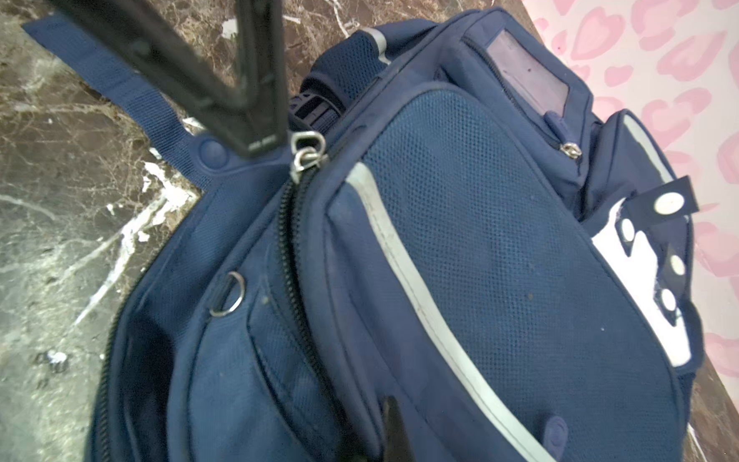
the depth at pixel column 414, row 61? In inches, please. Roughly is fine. Looks like 7 inches.
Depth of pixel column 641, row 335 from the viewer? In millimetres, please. 162 millimetres or so.
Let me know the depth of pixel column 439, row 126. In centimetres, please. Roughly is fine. Somewhere near 13 centimetres.
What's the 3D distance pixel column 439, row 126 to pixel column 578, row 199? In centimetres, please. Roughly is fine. Roughly 13 centimetres.
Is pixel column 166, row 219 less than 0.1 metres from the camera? No.
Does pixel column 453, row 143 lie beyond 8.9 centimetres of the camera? Yes.
